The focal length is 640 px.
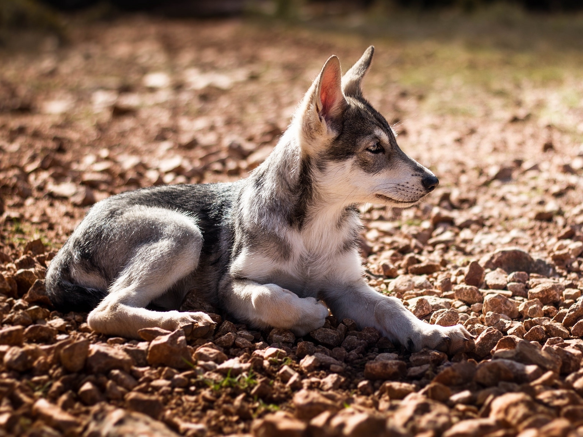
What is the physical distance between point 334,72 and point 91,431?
111 inches

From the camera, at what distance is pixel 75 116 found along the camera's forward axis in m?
10.7

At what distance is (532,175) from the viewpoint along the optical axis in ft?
23.5

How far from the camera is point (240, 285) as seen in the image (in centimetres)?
458

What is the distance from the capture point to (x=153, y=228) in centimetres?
470

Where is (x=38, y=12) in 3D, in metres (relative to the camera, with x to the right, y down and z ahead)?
(-7.40, -6.05, 19.27)

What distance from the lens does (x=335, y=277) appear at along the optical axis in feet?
15.8

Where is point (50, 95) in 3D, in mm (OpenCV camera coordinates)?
(-4462, -2291, 12177)

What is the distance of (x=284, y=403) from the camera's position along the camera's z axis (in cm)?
344

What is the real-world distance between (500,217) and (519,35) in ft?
32.7

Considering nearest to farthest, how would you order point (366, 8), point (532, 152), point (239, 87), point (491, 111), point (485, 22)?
point (532, 152), point (491, 111), point (239, 87), point (485, 22), point (366, 8)

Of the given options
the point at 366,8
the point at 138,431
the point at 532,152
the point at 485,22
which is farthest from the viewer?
the point at 366,8

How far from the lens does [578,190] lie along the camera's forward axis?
656 cm

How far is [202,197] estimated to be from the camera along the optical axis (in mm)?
5405

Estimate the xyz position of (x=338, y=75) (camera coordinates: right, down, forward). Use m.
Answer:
(0.34, -1.02, 4.57)

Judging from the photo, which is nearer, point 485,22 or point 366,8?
point 485,22

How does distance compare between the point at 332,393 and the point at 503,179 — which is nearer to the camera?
the point at 332,393

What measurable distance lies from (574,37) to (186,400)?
13701 millimetres

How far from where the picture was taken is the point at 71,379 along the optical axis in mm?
3464

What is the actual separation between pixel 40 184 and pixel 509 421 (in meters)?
6.12

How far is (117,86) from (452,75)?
6.36m

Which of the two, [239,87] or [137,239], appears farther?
[239,87]

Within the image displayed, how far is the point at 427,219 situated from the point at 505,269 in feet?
4.76
